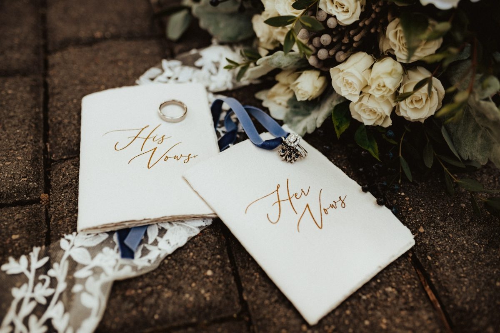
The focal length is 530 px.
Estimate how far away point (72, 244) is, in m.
0.351
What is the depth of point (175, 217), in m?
0.357
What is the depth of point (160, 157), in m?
0.380
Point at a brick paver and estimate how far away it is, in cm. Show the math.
Pixel: (90, 80)
Edges: (49, 150), (146, 40)
Span in pixels = sqrt((146 - 49)^2 + (150 - 40)^2) = 147 px
Real span: about 13.0 cm
Depth = focal length * real span / span in pixels = 530 * 13.0 / 147 = 46.9 cm
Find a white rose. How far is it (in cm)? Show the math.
Pixel: (400, 44)
Edges: (381, 39), (438, 48)
Span in pixels = sqrt((438 - 381)^2 + (48 - 39)^2) = 58 px
Real span: about 3.8 cm
Depth = focal length * real span / span in pixels = 530 * 3.8 / 58 = 34.7 cm
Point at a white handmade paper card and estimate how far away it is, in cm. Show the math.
Pixel: (300, 222)
Edges: (202, 162), (378, 270)
Span in pixels = sqrt((378 - 202)^2 + (270 - 162)^2) = 206 px
Real span: about 13.9 cm
Depth = focal length * real span / span in pixels = 530 * 13.9 / 206 = 35.8 cm
